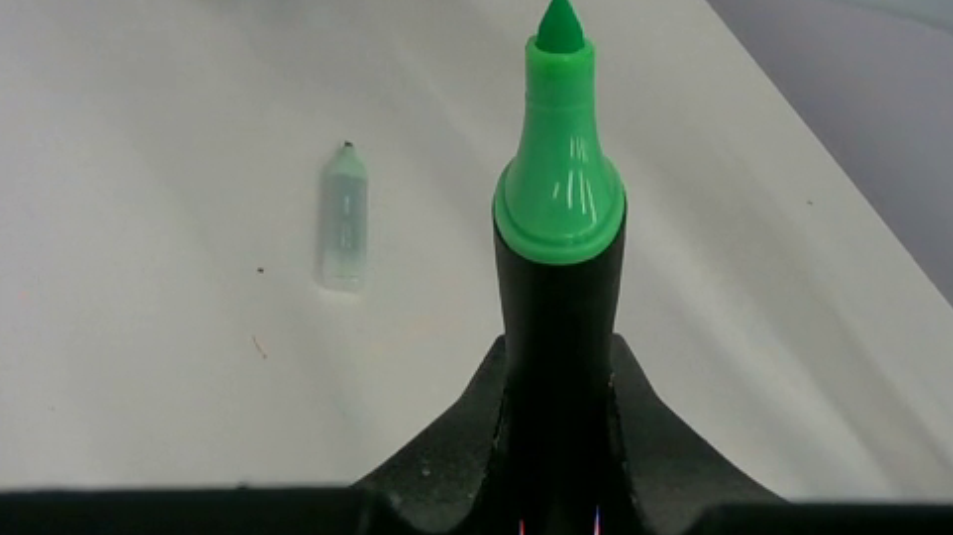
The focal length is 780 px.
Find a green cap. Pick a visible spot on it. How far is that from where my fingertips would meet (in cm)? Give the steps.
Where the fingertips would meet: at (559, 351), depth ~ 14.9 cm
Green cap: at (559, 193), depth ~ 8.9 cm
Ahead = object depth - fingertip depth = 8.9 - 14.9 = -6.0 cm
Right of the fingertips ~ 0.1 cm
Down from the fingertips ~ -2.6 cm
Distance = sqrt(ahead**2 + right**2 + down**2) = sqrt((-6.0)**2 + 0.1**2 + (-2.6)**2) = 6.5 cm
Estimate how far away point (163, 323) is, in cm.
36.7
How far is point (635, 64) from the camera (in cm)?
68.6
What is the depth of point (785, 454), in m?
0.51
